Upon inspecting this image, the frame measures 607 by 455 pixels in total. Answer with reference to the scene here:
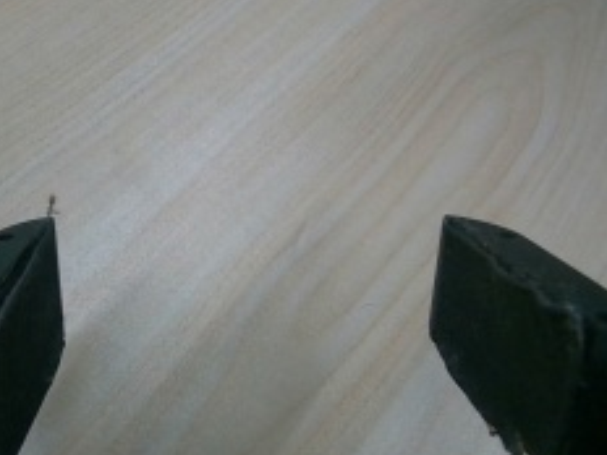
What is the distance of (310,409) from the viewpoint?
0.123 metres

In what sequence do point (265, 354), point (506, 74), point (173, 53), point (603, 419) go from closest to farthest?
point (603, 419) < point (265, 354) < point (173, 53) < point (506, 74)

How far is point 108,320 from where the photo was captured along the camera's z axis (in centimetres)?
11.8

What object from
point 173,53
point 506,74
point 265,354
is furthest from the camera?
point 506,74

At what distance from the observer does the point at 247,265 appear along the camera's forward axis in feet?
0.436

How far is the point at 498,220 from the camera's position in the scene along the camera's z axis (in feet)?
0.523

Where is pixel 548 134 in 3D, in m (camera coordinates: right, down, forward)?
(0.070, -0.027, 0.179)

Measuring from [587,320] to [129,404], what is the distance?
8.2 centimetres

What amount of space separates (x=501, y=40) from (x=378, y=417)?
129 mm

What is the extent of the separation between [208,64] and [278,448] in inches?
3.98

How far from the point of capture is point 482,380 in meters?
0.089

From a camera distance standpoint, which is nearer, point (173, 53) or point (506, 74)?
point (173, 53)

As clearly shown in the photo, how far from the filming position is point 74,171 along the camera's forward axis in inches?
5.13

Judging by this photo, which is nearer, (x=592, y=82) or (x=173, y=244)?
(x=173, y=244)

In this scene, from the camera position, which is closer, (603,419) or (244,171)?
(603,419)

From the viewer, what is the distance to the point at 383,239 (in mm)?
147

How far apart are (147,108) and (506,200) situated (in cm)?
9.9

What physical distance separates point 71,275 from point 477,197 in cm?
10.6

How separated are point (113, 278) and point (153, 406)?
0.095 ft

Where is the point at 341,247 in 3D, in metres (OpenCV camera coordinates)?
(0.008, 0.005, 0.142)

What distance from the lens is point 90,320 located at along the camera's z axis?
4.59 inches

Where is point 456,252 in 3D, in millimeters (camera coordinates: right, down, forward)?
(23, 4, 95)

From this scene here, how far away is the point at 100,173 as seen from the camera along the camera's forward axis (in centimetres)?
13.2
